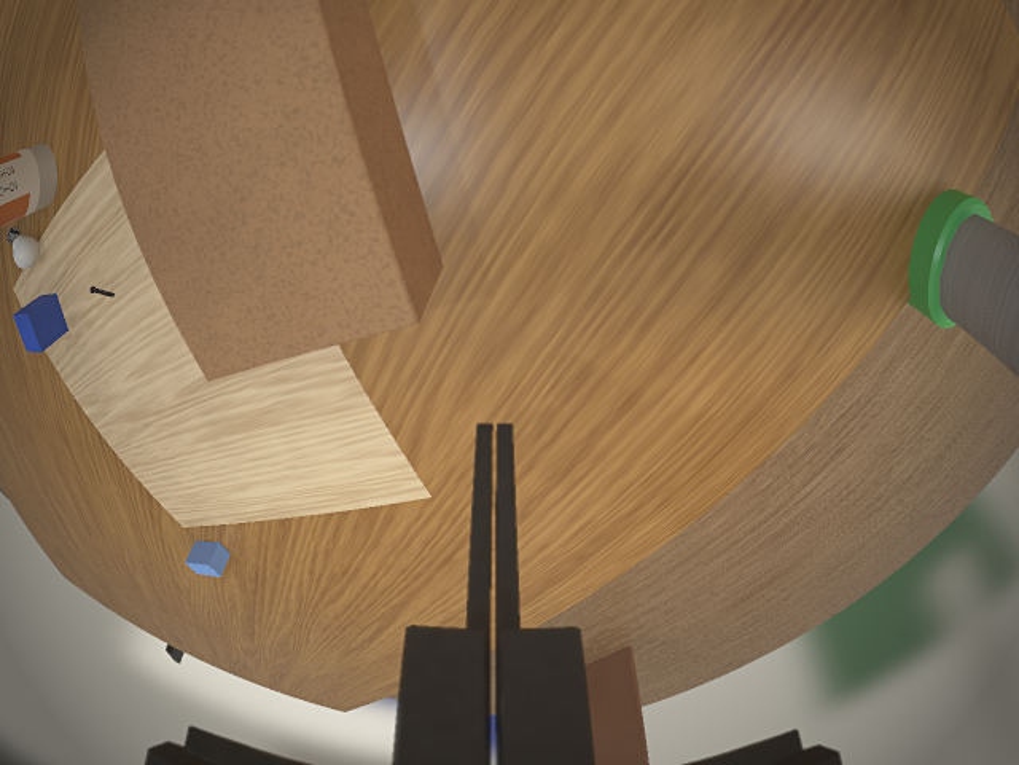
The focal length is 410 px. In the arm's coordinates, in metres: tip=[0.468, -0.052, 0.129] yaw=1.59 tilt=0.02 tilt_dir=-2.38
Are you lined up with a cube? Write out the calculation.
Cube: at (50, 324)
Going straight down, the gripper lands at: (498, 333)
Offset right in the picture ≈ -0.318 m
Offset up in the picture ≈ 0.022 m
Picture right, in the arm's axes = (cos(yaw), sin(yaw)) = (cos(1.59), sin(1.59)) = (-0.019, 1.000)
Picture up, in the arm's axes = (-sin(yaw), cos(yaw)) = (-1.000, -0.019)
Move = offset right × picture right + offset up × picture up = -0.318 × (-0.019, 1.000) + 0.022 × (-1.000, -0.019) = (-0.016, -0.318) m
Target = tip + move = (0.468, -0.052) + (-0.016, -0.318) = (0.452, -0.370) m
Distance to move = √((-0.016)² + (-0.318)²) = 0.318 m
Lined up (within 0.02 m)? 0.318 ≥ 0.02, so no
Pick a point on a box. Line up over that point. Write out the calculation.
Box: at (261, 171)
Going straight down, the gripper lands at: (498, 333)
Offset right in the picture ≈ -0.070 m
Offset up in the picture ≈ 0.083 m
Picture right, in the arm's axes = (cos(yaw), sin(yaw)) = (cos(1.59), sin(1.59)) = (-0.019, 1.000)
Picture up, in the arm's axes = (-sin(yaw), cos(yaw)) = (-1.000, -0.019)
Move = offset right × picture right + offset up × picture up = -0.070 × (-0.019, 1.000) + 0.083 × (-1.000, -0.019) = (-0.082, -0.072) m
Target = tip + move = (0.468, -0.052) + (-0.082, -0.072) = (0.386, -0.124) m
Distance to move = √((-0.082)² + (-0.072)²) = 0.109 m
Lined up before moving (within 0.02 m)? 0.109 ≥ 0.02, so no
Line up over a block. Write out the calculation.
Block: at (207, 558)
Going straight down, the gripper lands at: (498, 333)
Offset right in the picture ≈ -0.272 m
Offset up in the picture ≈ -0.224 m
Picture right, in the arm's axes = (cos(yaw), sin(yaw)) = (cos(1.59), sin(1.59)) = (-0.019, 1.000)
Picture up, in the arm's axes = (-sin(yaw), cos(yaw)) = (-1.000, -0.019)
Move = offset right × picture right + offset up × picture up = -0.272 × (-0.019, 1.000) + (-0.224) × (-1.000, -0.019) = (0.229, -0.268) m
Target = tip + move = (0.468, -0.052) + (0.229, -0.268) = (0.697, -0.320) m
Distance to move = √(0.229² + (-0.268)²) = 0.353 m
Lined up before moving (within 0.02 m)? 0.353 ≥ 0.02, so no
